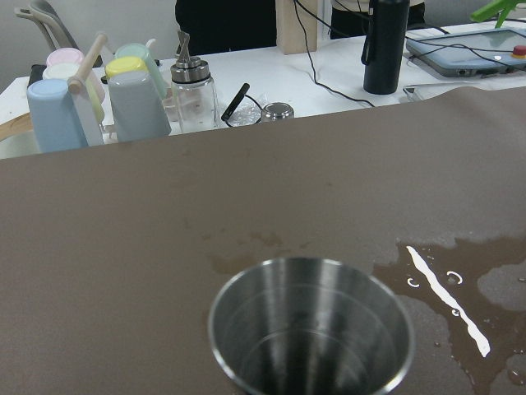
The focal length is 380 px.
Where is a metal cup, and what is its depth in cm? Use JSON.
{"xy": [300, 325], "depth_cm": 20.4}
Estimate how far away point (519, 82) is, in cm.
80.6
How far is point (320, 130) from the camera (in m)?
0.467
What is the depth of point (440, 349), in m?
0.235
